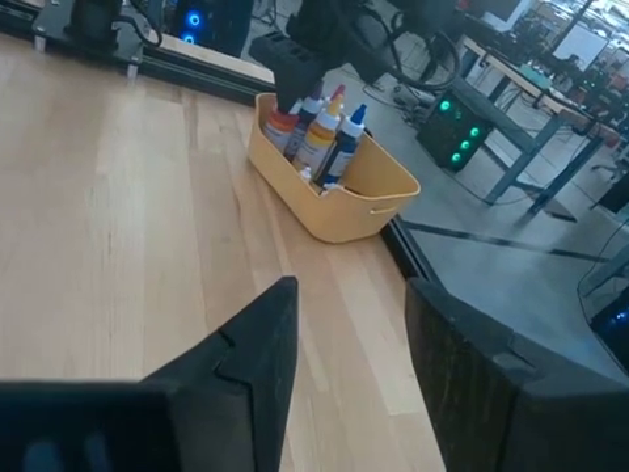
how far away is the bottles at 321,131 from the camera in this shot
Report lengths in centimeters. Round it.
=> 51
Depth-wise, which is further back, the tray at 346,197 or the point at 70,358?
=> tray at 346,197
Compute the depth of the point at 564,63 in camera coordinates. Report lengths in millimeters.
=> 3475
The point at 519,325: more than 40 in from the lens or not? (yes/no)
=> Yes
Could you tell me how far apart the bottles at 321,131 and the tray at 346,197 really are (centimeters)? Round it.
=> 11
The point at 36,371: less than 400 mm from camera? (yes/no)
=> Yes
